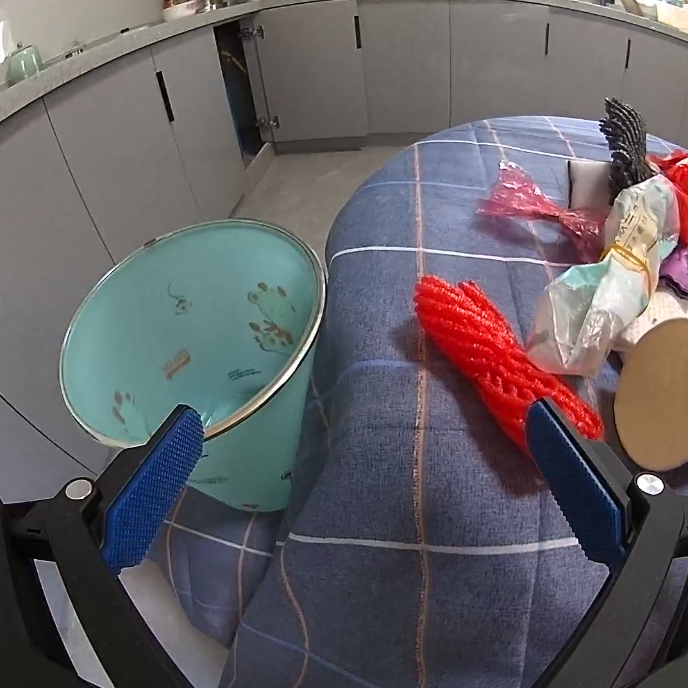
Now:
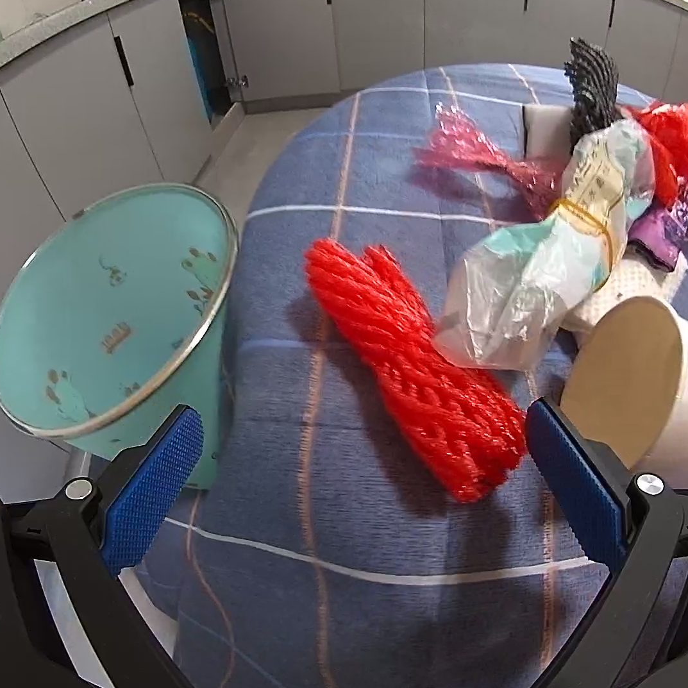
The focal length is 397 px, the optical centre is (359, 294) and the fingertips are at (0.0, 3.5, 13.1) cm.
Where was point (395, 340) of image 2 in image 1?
[495, 355]
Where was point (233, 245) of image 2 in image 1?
[320, 280]
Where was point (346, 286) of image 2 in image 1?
[454, 312]
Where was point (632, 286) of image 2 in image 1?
[663, 313]
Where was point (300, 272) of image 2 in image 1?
[399, 304]
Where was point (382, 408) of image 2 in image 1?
[483, 410]
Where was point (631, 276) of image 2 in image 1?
[662, 305]
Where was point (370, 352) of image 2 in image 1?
[472, 366]
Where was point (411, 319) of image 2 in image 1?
[507, 338]
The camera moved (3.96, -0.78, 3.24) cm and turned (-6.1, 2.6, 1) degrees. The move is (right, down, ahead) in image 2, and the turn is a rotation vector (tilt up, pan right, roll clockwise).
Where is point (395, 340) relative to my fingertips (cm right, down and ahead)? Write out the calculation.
Match in image 1: (495, 355)
Lens distortion: too large to triangulate
Depth by eye ~ 13.6 cm
Right of the camera = (x - centre x) * depth / focal length = (395 - 359) * 13.6 / 397 = 1.2 cm
Down from the camera = (y - centre y) * depth / focal length = (340 - 294) * 13.6 / 397 = 1.6 cm
From the fingertips = (right, down, depth) - fingertips = (1.2, 1.6, 13.6) - (0.0, 3.5, 13.1) = (1.2, -1.9, 0.5) cm
Would closing now pinch that exact spot? maybe
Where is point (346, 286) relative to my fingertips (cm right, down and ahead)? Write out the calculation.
Match in image 1: (454, 312)
Lens distortion: small
With the camera's turn undone = (454, 312) rotated by (6.1, -2.6, -1) degrees = (435, 268)
Disparity in x = 435 - 346 = 89 px
Pixels from centre = 435 - 359 = 76 px
Depth = (focal length * move right - pixels from centre * move ahead) / disparity = (397 * 3.96 - 76 * 3.24) / 89 = (1572.12 - 246.24) / 89 = 1325.88 / 89 = 14.9 cm
Right of the camera = (x - centre x) * depth / focal length = (346 - 359) * 14.9 / 397 = -0.5 cm
Down from the camera = (y - centre y) * depth / focal length = (286 - 294) * 14.9 / 397 = -0.3 cm
From the fingertips = (right, down, depth) - fingertips = (-0.5, -0.3, 14.9) - (0.0, 3.5, 13.1) = (-0.5, -3.8, 1.8) cm
Would closing now pinch that exact spot? no
